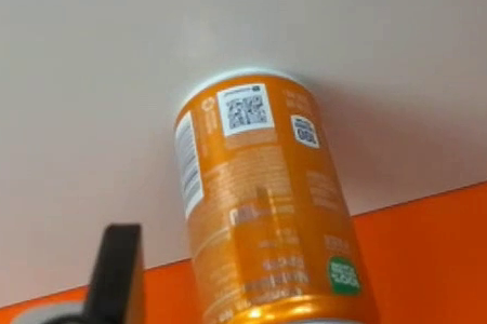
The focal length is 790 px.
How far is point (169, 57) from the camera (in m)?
0.28
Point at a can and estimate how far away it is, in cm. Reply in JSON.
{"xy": [289, 314], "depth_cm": 22.9}
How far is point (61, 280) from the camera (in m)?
0.39
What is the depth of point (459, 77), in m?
0.31
